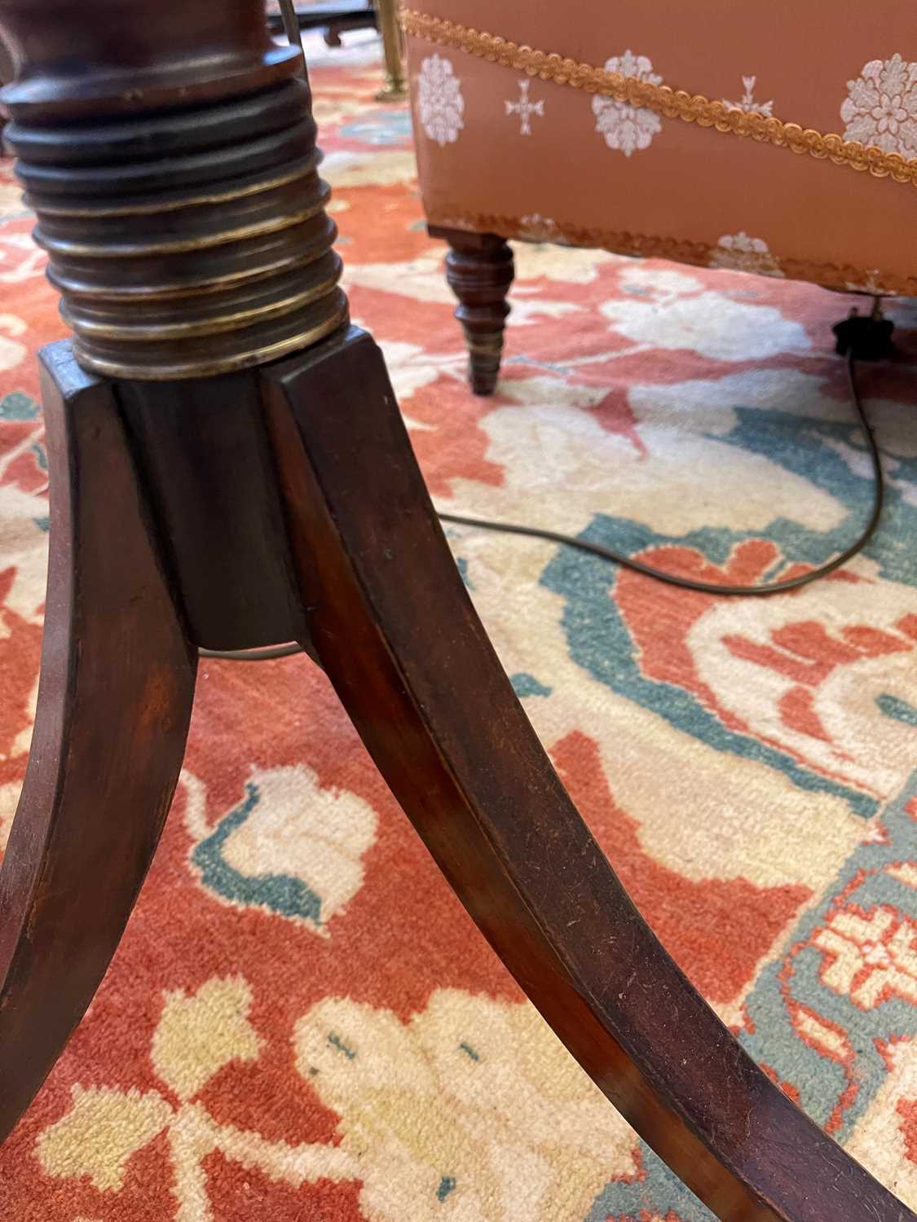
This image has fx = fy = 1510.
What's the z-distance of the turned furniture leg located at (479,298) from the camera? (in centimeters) 135.9 centimeters
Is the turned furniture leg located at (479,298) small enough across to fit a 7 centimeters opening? yes
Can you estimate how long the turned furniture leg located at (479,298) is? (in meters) 0.145 meters
